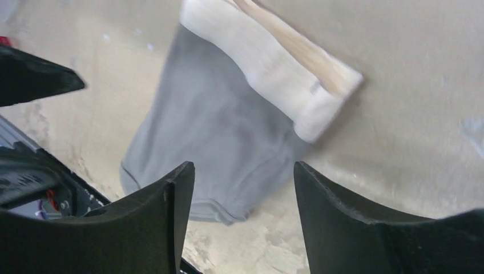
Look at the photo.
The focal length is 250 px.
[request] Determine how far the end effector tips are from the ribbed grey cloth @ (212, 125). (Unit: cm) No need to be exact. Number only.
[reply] 9
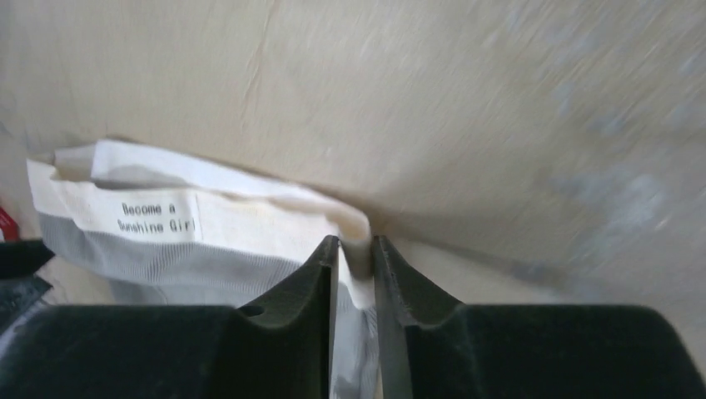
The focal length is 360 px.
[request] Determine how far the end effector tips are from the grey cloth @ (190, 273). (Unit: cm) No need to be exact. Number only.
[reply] 14
